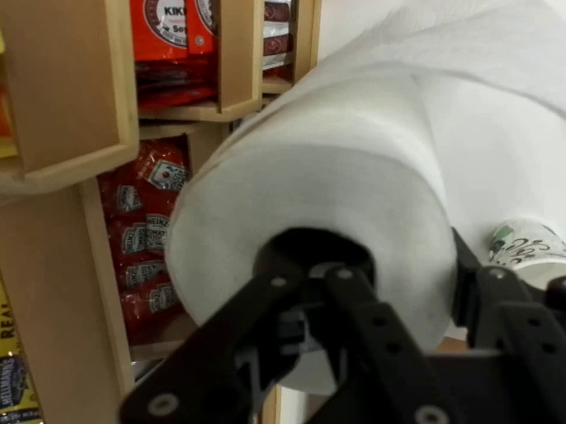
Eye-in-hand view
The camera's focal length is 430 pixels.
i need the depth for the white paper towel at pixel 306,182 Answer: The camera is 5.5 in from the white paper towel at pixel 306,182.
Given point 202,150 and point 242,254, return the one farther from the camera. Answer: That's point 202,150.
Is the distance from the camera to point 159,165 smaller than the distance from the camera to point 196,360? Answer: No
